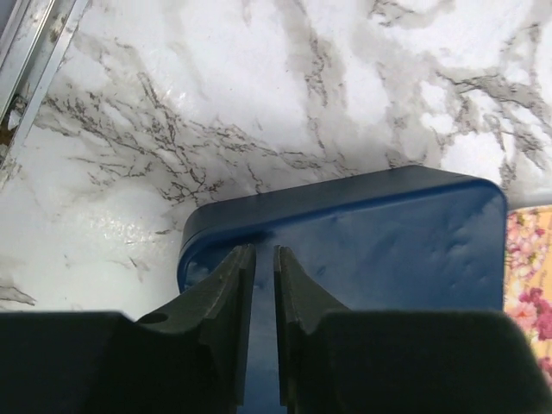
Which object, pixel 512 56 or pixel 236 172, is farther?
pixel 512 56

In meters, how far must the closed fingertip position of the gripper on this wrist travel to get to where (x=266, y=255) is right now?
0.012

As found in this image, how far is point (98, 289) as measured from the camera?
21.5 cm

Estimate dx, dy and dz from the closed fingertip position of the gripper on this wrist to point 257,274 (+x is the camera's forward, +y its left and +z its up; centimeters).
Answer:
(1.2, 0.3, -1.1)

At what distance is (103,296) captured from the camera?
21.7cm

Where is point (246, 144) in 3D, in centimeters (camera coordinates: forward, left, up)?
(21.3, 2.0, 4.2)

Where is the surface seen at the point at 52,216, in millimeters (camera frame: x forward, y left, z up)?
(199, 135, -3)

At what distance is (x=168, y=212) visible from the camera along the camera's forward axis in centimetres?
21.3

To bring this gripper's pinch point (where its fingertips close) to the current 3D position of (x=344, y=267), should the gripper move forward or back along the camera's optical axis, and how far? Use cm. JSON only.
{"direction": "forward", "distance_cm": 2.4}

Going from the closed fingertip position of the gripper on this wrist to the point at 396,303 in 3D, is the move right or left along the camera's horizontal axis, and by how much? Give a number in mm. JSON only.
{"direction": "right", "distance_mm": 72}

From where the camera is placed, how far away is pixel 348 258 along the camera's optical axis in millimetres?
173

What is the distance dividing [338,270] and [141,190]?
0.127 meters

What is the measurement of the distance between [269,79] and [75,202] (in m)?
0.138

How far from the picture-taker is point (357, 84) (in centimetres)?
21.8

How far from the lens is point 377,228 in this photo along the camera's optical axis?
0.566 feet

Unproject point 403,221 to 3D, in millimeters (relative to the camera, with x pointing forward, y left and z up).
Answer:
(175, -65, -5)

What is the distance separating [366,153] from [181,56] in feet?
0.433

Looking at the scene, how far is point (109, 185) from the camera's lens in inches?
7.93

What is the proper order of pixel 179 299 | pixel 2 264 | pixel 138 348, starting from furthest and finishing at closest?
pixel 2 264
pixel 179 299
pixel 138 348

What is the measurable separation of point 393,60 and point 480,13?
0.230ft

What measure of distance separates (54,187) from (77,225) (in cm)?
2.5

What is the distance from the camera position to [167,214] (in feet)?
0.699

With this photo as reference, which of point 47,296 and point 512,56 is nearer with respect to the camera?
point 47,296

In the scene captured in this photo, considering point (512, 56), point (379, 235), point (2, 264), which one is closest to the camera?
point (379, 235)

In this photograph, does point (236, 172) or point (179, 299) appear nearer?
point (179, 299)

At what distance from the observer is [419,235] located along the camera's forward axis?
0.589 ft

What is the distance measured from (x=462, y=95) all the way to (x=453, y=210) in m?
0.105
